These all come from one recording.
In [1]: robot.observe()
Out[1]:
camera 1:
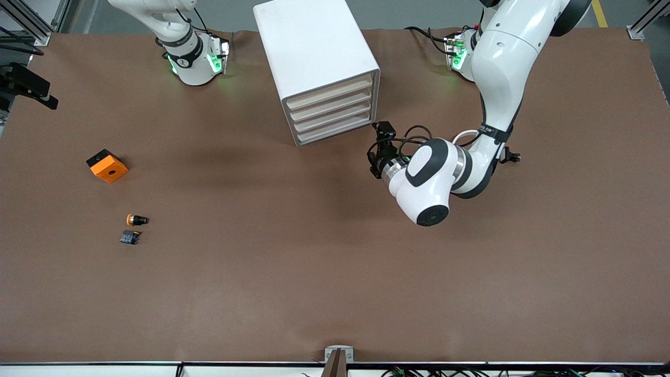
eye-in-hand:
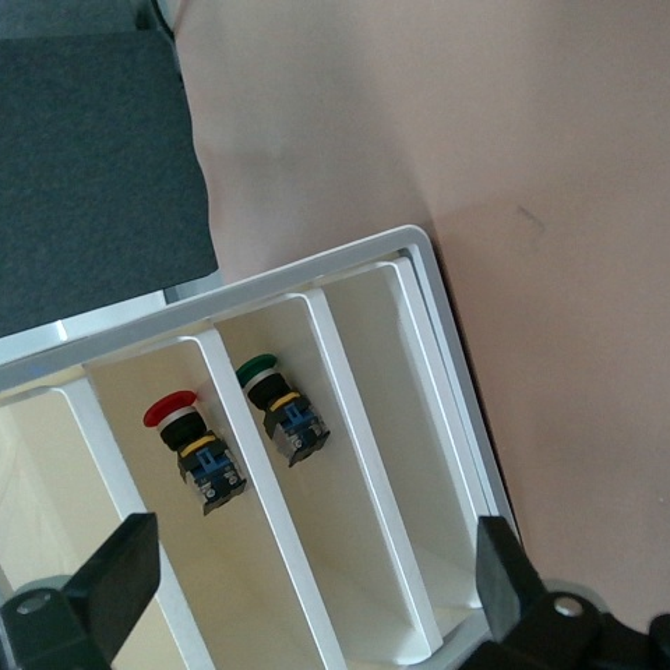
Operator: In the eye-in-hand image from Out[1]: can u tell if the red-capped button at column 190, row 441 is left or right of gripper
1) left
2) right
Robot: 1)
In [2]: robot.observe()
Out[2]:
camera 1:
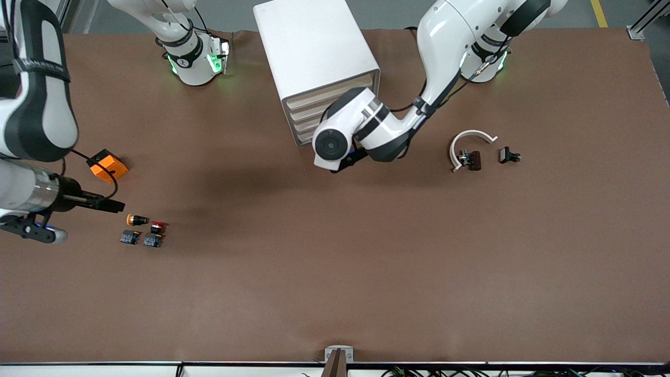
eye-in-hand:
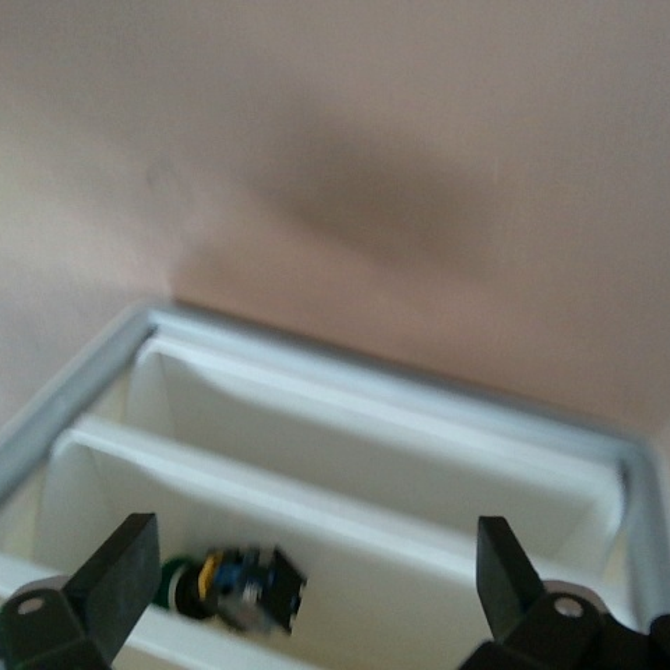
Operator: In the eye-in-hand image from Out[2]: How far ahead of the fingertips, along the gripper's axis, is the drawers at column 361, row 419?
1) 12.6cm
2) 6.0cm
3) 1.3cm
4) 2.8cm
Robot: 1)
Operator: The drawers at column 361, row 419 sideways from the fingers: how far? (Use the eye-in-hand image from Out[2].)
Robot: right 1.6cm
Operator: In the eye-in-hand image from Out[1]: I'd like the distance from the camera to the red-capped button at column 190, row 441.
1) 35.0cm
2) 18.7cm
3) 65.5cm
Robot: 1)
